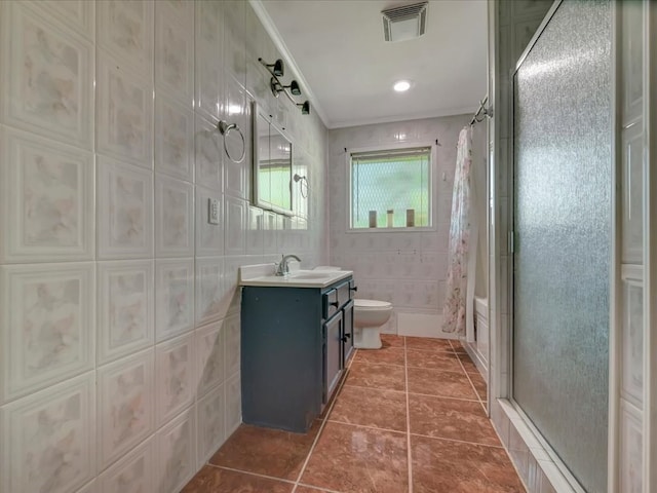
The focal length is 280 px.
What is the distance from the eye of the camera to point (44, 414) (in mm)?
689

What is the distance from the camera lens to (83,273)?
30.5 inches

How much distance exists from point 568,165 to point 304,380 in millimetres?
1428

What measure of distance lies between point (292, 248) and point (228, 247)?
883 millimetres

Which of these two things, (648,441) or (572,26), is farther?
(572,26)

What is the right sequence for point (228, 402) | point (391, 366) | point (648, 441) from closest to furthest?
1. point (648, 441)
2. point (228, 402)
3. point (391, 366)

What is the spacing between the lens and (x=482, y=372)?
2.12 meters

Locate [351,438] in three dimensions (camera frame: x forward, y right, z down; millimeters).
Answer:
(1422, 115, 957)

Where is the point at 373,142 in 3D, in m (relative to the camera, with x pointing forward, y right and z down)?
(3.30, 0.52, -1.21)

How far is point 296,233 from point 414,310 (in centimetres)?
166

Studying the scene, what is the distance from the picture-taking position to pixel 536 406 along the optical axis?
121 centimetres

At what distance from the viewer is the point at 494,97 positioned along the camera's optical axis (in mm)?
1501

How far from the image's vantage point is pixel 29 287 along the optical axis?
0.66 metres

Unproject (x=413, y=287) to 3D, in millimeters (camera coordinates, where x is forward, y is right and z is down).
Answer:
(3174, 945, 452)

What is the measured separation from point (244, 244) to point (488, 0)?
1.87 meters

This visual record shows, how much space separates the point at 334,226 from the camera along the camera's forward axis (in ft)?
11.3

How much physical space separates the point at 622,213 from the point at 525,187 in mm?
736

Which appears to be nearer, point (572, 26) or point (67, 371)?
point (67, 371)

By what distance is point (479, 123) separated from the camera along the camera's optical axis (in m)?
2.54

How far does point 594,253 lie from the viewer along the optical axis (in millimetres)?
857

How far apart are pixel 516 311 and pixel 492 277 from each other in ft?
0.65

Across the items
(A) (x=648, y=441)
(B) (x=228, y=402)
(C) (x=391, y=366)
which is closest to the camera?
(A) (x=648, y=441)

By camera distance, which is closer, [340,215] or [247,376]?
[247,376]
